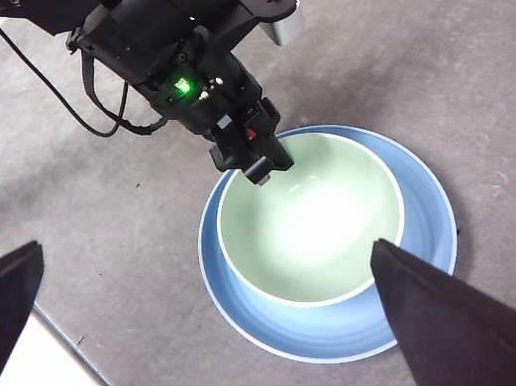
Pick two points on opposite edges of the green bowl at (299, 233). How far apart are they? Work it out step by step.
Actual span ≈ 13.9 cm
Edges: (260, 291), (360, 145)
Span in the image = √((360 − 260)² + (291 − 145)²) = 177 px
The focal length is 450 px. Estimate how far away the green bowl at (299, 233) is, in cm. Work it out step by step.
Distance = focal length × actual span ÷ span in the image = 450 × 13.9 ÷ 177 = 35.3 cm
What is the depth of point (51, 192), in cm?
51.4
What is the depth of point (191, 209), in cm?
43.6
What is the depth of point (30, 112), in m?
0.613
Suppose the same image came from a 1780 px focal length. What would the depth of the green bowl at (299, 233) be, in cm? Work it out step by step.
Distance = focal length × actual span ÷ span in the image = 1780 × 13.9 ÷ 177 = 139.8 cm
